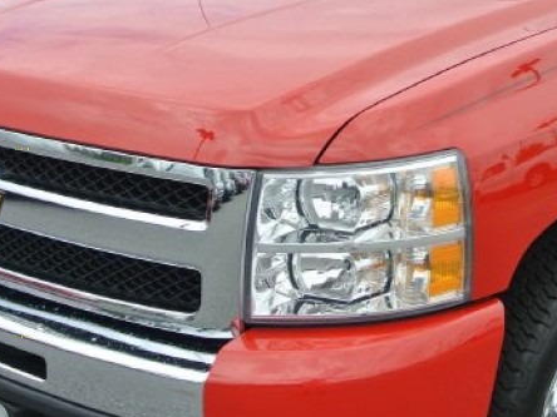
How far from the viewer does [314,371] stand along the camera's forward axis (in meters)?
2.16

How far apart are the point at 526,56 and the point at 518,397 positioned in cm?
73

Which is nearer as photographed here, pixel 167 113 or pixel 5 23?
pixel 167 113

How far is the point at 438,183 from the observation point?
7.21ft

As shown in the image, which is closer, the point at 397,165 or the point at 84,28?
the point at 397,165

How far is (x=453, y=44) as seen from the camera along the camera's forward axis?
2478mm

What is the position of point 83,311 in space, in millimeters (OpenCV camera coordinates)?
(-400, 213, 2455)

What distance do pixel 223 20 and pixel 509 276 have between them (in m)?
0.92

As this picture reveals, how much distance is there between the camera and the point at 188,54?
249cm

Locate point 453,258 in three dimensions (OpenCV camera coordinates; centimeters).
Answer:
(34, 10, 222)

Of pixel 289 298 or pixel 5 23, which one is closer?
pixel 289 298

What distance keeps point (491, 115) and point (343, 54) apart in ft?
1.13

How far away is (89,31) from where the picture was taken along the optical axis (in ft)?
8.83

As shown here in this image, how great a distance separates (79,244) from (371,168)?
0.63 m

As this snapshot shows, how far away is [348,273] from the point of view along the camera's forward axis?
220 centimetres

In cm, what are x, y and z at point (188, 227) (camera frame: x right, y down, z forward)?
(-17, 4, 223)

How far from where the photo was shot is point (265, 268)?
221cm

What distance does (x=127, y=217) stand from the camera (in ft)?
7.54

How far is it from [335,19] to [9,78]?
2.44 feet

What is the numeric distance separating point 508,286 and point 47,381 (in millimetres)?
967

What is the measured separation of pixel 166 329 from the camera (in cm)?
234
